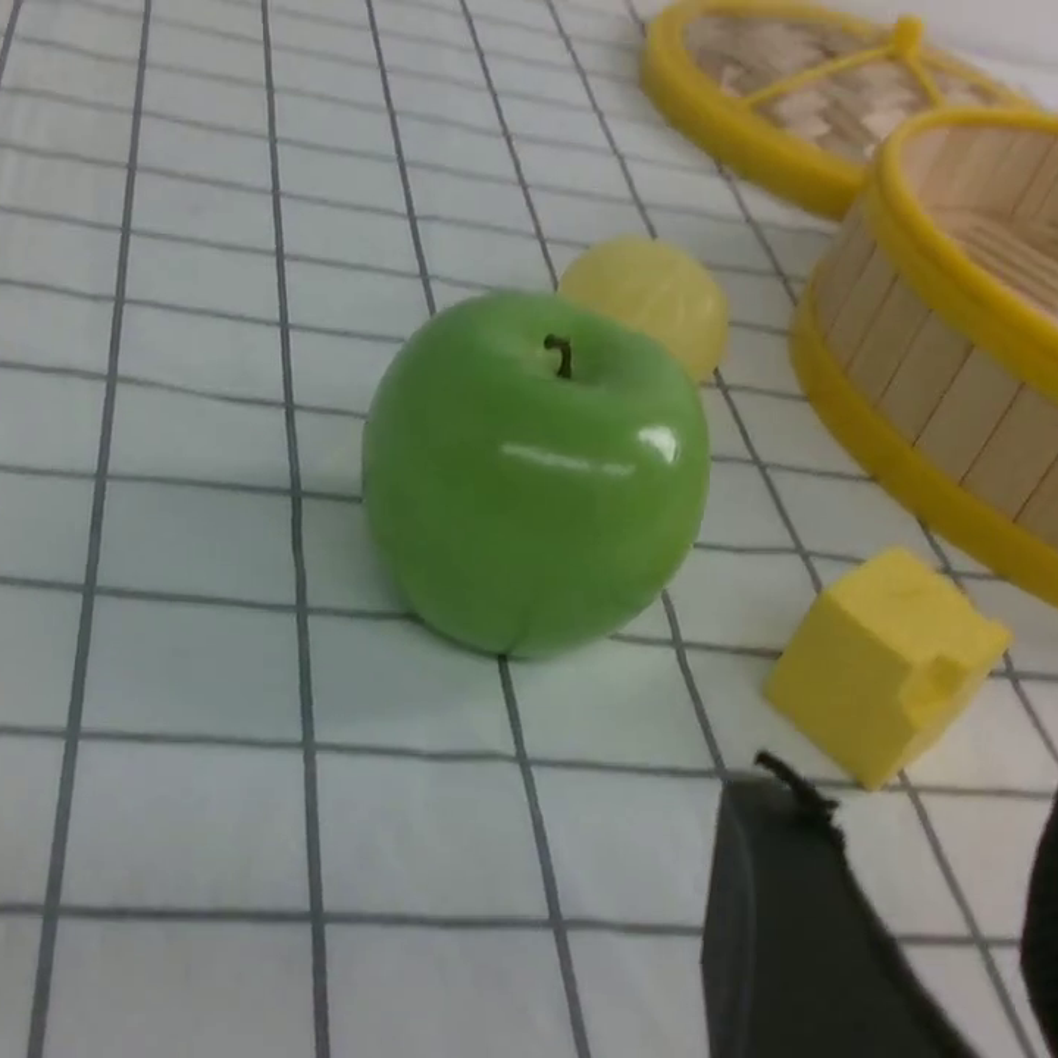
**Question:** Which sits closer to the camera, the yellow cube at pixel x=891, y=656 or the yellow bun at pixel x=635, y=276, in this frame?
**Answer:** The yellow cube

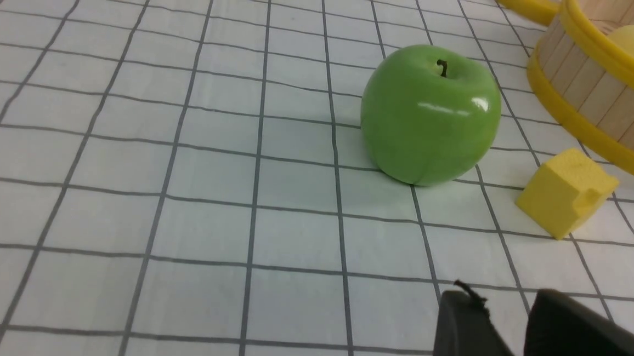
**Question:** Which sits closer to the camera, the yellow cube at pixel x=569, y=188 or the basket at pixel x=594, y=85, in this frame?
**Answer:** The yellow cube

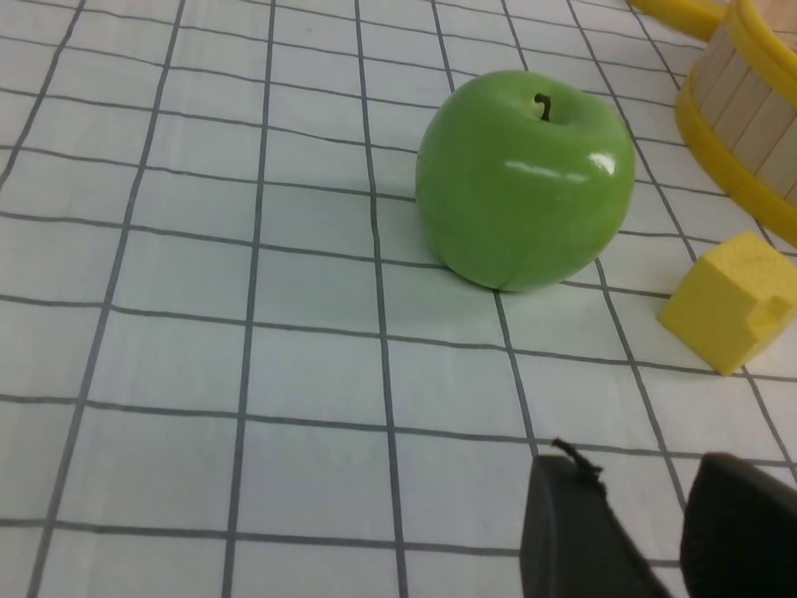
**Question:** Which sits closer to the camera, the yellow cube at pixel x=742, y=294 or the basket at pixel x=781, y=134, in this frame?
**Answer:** The yellow cube

